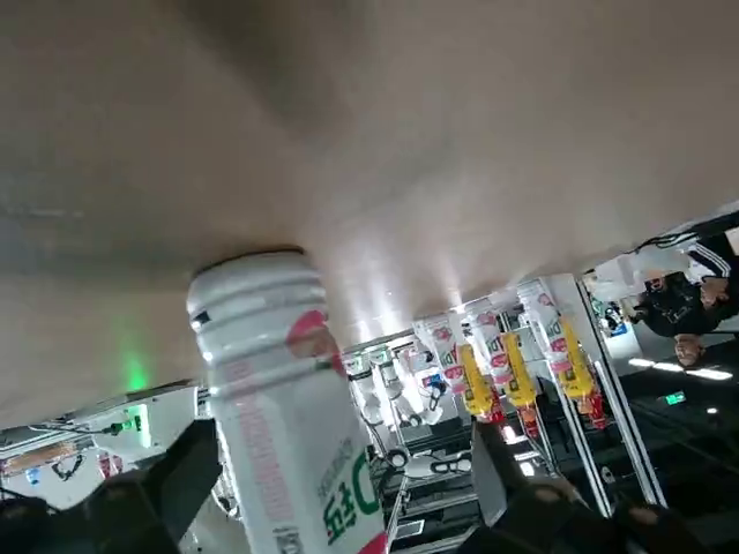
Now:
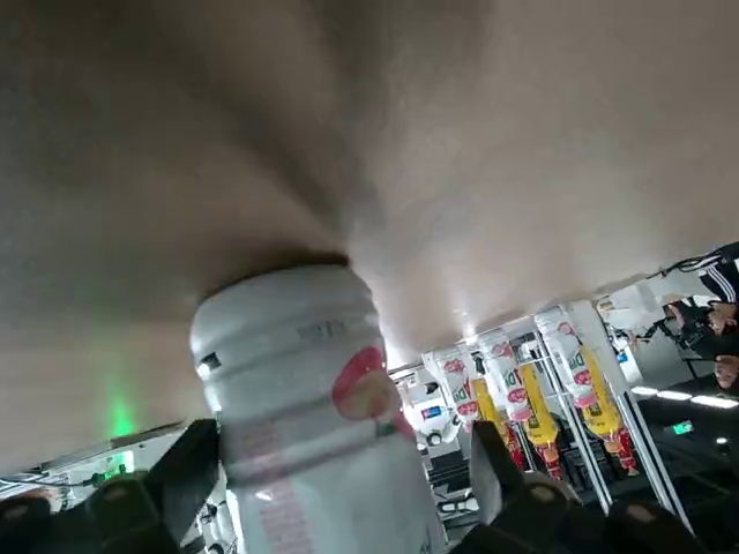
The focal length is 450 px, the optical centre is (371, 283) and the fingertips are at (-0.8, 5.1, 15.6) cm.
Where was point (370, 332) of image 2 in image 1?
[315, 299]
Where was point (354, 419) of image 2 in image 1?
[300, 357]
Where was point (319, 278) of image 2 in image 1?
[278, 262]
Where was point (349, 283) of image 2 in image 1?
[300, 265]
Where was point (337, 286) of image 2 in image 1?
[291, 267]
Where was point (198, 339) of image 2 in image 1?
[192, 303]
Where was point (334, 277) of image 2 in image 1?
[289, 261]
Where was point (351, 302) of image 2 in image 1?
[301, 279]
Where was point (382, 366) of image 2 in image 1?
[324, 324]
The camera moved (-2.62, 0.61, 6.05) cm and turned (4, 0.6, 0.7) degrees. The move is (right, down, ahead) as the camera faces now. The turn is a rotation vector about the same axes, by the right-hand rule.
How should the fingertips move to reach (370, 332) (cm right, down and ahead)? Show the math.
In image 1: (315, 299)
Lens distortion: small
Without the rotation = (315, 299) rotated by (-4, -0.6, -0.7) degrees = (310, 331)
Parallax in x = 310 − 370 = -60 px
Pixels from centre = 310 − 371 = -61 px
Depth = (focal length × move right − pixels from centre × move ahead) ÷ parallax = (450 × (-2.62) − (-61) × 6.05) ÷ (-60) = (-1179 − (-369.05)) ÷ (-60) = -809.95 ÷ (-60) = 13.5 cm
Right of the camera = (x − centre x) × depth ÷ focal length = (370 − 371) × 13.5 ÷ 450 = 0.0 cm
Down from the camera = (y − centre y) × depth ÷ focal length = (332 − 283) × 13.5 ÷ 450 = 1.5 cm
Offset = (right, down, depth) − fingertips = (0.0, 1.5, 13.5) − (-0.8, 5.1, 15.6) = (0.8, -3.6, -2.1) cm
Between the fingers? no
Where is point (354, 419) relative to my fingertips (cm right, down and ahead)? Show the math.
In image 1: (300, 357)
Lens distortion: small
Without the rotation = (300, 357) rotated by (-4, -0.6, -0.7) degrees = (295, 391)
Parallax in x = 295 − 354 = -59 px
Pixels from centre = 295 − 371 = -76 px
Depth = (focal length × move right − pixels from centre × move ahead) ÷ parallax = (450 × (-2.62) − (-76) × 6.05) ÷ (-59) = (-1179 − (-459.8)) ÷ (-59) = -719.2 ÷ (-59) = 12.2 cm
Right of the camera = (x − centre x) × depth ÷ focal length = (354 − 371) × 12.2 ÷ 450 = -0.5 cm
Down from the camera = (y − centre y) × depth ÷ focal length = (419 − 283) × 12.2 ÷ 450 = 3.7 cm
Offset = (right, down, depth) − fingertips = (-0.5, 3.7, 12.2) − (-0.8, 5.1, 15.6) = (0.3, -1.4, -3.4) cm
Between the fingers? maybe
